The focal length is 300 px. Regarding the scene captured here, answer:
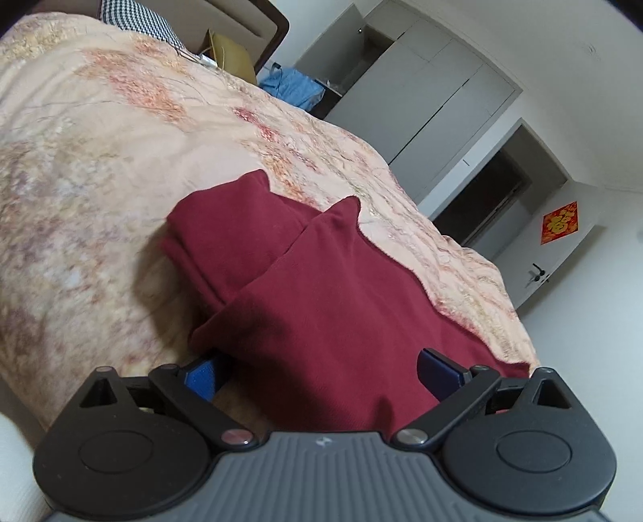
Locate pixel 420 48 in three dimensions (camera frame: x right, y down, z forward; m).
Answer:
(0.988, -2.404, 2.300)

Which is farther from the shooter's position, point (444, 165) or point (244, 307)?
point (444, 165)

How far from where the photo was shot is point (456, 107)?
242.2 cm

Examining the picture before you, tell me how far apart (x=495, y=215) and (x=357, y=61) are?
9.589ft

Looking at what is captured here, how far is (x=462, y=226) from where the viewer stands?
4.100 meters

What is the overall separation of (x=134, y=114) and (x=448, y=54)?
10.836 ft

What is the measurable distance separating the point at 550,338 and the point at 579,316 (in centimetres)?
31.3

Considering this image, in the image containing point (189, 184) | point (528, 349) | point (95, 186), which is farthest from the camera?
point (528, 349)

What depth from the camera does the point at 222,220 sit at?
164 mm

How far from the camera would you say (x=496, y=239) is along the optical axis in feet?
11.877

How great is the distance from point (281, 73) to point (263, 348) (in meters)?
2.877

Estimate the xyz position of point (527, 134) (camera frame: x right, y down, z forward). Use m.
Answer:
(2.165, -1.550, 2.375)

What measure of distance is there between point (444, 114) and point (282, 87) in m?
1.589

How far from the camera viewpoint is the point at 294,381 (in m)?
0.128

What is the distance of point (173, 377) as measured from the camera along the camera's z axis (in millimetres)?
84

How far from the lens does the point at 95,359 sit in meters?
0.105

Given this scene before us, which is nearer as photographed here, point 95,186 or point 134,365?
point 134,365

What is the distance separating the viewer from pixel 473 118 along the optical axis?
2410 millimetres

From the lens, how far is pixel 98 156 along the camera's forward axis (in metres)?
0.156

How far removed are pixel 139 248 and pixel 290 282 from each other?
90mm

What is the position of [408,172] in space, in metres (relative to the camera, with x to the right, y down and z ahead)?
(0.832, -1.064, 2.775)

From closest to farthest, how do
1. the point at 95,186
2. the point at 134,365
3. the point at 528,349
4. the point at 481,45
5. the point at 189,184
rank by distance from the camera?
the point at 134,365 < the point at 95,186 < the point at 189,184 < the point at 528,349 < the point at 481,45

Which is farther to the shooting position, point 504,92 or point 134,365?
point 504,92
